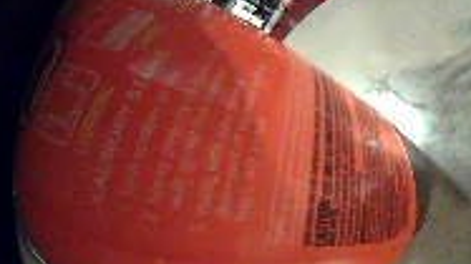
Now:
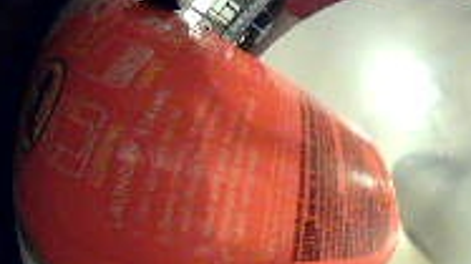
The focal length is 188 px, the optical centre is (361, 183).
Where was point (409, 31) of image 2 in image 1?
[334, 26]
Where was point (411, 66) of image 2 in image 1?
[343, 53]
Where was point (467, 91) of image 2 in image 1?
[420, 32]
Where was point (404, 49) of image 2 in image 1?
[332, 43]
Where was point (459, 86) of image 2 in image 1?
[408, 33]
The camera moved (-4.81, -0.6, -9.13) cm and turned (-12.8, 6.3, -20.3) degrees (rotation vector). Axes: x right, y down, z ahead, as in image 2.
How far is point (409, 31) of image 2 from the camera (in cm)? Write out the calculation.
Match in image 1: (334, 26)
Lens distortion: too large to triangulate
Depth by eye ≈ 23.6 cm
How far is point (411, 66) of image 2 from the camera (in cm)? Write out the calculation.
Match in image 1: (343, 53)
Lens distortion: too large to triangulate
Depth by eye ≈ 21.9 cm
